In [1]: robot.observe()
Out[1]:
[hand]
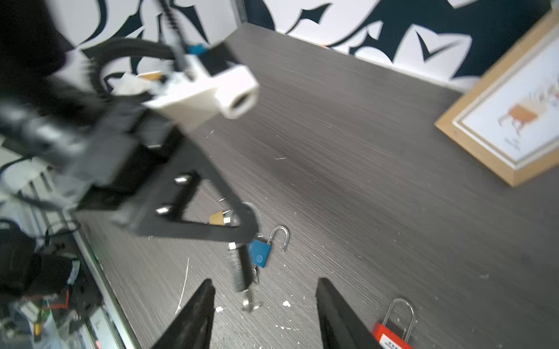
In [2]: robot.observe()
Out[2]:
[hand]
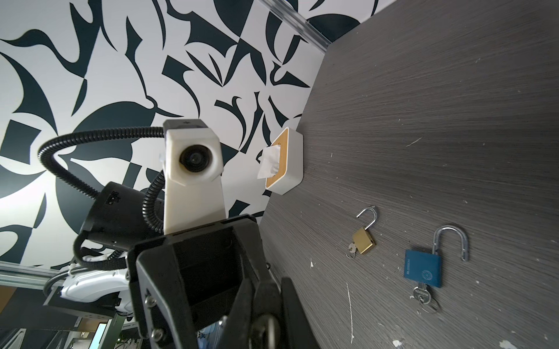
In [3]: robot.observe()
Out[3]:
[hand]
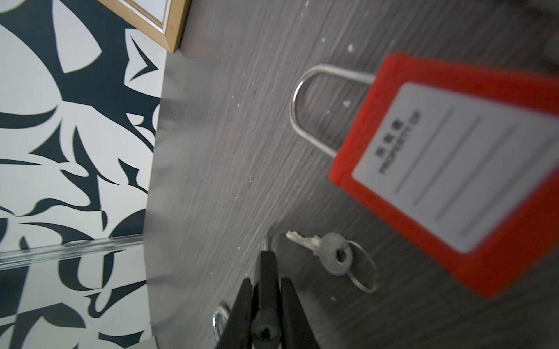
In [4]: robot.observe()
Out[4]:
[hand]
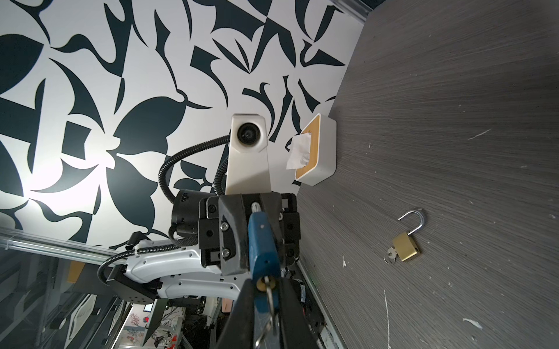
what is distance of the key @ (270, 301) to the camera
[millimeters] 86
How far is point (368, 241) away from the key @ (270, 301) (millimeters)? 345
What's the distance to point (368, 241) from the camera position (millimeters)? 368
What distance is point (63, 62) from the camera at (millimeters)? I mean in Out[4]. 531
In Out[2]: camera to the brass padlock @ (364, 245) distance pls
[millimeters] 323
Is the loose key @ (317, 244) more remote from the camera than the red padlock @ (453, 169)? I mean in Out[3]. yes
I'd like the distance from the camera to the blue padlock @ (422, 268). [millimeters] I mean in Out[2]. 242
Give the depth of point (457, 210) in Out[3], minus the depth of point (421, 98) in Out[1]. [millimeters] -368
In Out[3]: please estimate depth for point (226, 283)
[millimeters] 175
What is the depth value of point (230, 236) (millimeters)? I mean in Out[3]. 169
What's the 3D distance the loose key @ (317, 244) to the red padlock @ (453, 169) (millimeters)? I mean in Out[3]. 63
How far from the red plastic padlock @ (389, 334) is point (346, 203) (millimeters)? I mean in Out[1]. 172
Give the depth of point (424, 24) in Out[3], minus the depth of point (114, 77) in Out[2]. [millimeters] -499
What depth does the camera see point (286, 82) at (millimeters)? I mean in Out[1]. 504
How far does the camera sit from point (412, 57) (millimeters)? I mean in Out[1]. 454
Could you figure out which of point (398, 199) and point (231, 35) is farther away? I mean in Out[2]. point (231, 35)
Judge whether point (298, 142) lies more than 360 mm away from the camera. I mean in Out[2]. yes
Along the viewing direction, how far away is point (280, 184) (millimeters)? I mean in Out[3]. 118
